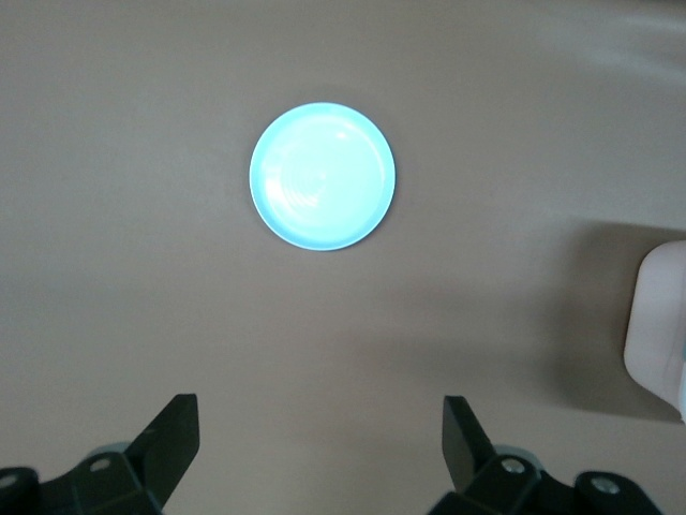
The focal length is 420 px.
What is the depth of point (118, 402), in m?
0.572
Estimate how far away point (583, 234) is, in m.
0.545
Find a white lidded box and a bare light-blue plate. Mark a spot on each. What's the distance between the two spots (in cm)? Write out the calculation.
White lidded box: pixel (660, 323), depth ≈ 47.8 cm
Bare light-blue plate: pixel (323, 176), depth ≈ 54.1 cm
Difference in the image plane ≈ 43.6 cm
Depth difference = 54.1 - 47.8 = 6.3 cm
Distance = √(difference in the image plane² + depth difference²) = √(43.6² + 6.3²) = 44.1 cm
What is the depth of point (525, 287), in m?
0.552
